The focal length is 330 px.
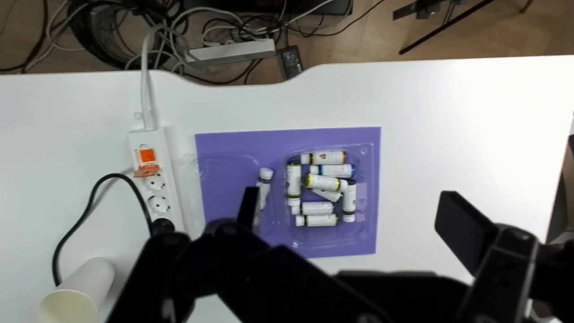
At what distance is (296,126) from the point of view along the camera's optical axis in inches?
22.42

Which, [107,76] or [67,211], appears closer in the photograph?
[107,76]

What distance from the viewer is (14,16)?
1184 millimetres

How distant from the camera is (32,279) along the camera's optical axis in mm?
610

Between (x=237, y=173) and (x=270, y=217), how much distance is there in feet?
0.345

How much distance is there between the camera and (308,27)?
1.228m

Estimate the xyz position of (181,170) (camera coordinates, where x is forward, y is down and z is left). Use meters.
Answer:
(0.572, 0.013, 0.186)

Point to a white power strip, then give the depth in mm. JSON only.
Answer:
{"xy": [167, 184], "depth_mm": 540}

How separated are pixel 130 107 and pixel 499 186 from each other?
69.2 cm

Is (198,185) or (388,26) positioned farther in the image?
(388,26)

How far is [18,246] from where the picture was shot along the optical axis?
588 mm

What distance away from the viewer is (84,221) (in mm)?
585

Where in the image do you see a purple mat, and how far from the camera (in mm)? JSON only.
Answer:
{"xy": [251, 141], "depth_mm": 569}

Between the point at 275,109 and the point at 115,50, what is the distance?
0.945 m

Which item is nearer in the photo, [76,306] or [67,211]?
[76,306]

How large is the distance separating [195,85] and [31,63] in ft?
3.571

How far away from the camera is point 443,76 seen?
57.1 cm

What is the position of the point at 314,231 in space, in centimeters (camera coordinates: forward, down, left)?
(63.4, 13.2, -5.0)

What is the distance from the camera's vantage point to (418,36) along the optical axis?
127.9 cm
